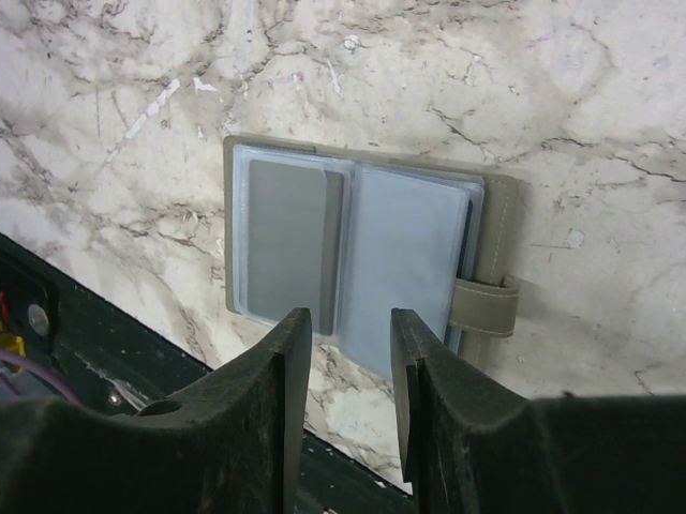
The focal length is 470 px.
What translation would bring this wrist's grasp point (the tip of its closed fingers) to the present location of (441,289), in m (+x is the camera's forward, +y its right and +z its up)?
(0.038, 0.037, 0.006)

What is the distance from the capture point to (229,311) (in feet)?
0.935

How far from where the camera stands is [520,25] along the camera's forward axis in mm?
172

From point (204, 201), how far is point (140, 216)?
0.063 meters

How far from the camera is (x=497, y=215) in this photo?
0.592ft

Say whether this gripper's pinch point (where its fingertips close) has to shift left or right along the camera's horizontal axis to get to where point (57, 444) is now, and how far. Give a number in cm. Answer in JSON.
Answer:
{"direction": "left", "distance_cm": 2.4}

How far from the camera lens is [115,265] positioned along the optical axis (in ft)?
1.144

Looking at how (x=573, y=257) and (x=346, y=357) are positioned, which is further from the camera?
(x=346, y=357)

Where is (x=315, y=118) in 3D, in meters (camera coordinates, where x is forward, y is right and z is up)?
(0.230, -0.013, 0.068)

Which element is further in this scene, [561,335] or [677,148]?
[561,335]

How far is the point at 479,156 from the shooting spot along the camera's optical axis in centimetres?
19.1

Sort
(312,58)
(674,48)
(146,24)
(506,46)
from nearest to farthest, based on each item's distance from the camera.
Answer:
(674,48)
(506,46)
(312,58)
(146,24)

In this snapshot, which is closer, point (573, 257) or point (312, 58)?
point (573, 257)

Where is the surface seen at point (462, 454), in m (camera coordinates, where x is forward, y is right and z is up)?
(0.047, 0.012, -0.020)

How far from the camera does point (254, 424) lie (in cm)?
7.6

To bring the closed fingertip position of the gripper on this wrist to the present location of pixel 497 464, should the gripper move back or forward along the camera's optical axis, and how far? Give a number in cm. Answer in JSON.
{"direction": "back", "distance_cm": 10.5}

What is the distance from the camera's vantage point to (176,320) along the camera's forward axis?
1.067 ft

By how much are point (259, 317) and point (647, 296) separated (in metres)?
0.187

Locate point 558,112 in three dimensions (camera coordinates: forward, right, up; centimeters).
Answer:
(17.2, 8.2, 5.5)

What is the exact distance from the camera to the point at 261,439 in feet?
0.262

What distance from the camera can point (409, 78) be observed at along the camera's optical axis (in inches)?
7.87

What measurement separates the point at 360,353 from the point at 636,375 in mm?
120

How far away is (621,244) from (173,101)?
24.8 centimetres

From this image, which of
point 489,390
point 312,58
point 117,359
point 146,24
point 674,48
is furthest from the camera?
point 117,359

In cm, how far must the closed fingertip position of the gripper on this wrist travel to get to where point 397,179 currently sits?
7.1

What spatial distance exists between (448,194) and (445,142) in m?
0.032

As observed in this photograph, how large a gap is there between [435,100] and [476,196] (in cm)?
4.8
